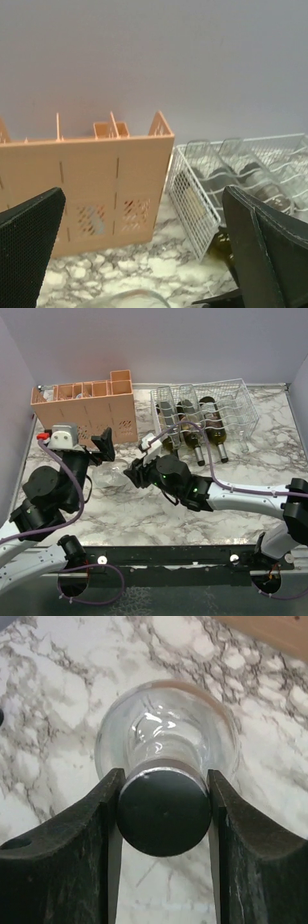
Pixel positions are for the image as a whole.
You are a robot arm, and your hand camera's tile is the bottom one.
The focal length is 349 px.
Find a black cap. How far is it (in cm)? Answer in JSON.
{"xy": [163, 815], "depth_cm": 11.3}
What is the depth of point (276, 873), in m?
0.048
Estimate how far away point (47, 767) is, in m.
0.381
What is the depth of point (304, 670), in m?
0.375
